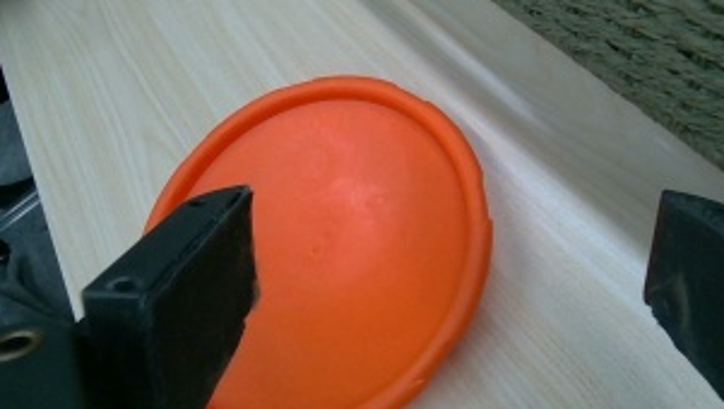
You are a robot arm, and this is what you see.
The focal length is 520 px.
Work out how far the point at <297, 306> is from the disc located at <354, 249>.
The distance separating the point at <297, 306> and the disc located at <354, 249> is roughly 3.1cm.
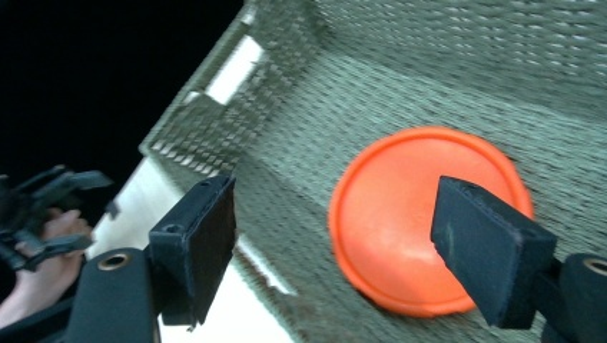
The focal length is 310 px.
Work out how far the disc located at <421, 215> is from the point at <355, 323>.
The distance separating the disc located at <421, 215> and the point at <355, 323> is roughly 10.0cm.
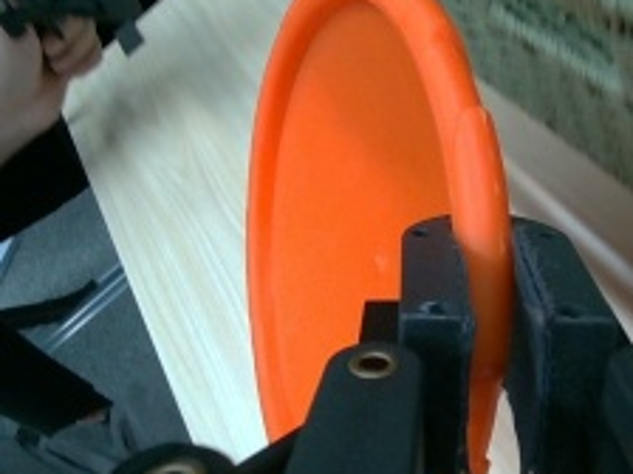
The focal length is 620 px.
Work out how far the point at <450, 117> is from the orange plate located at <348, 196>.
The distance separating the point at <450, 117> and the orange plate located at <348, 196> is roughly 9.7cm.
